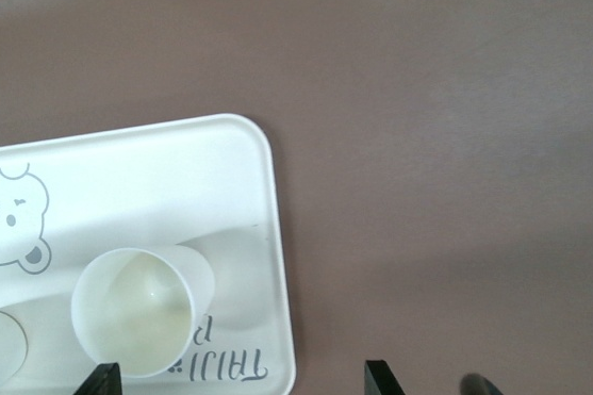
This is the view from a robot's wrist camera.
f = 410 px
(1) Hit the tray at x=19, y=215 from its left side, as seen in the image: would it move toward the picture's middle?
(A) yes
(B) no
Solution: (A) yes
(2) If I poke the tray at x=19, y=215 on its left side, will it slide toward the centre of the photo?
(A) no
(B) yes
Solution: (B) yes
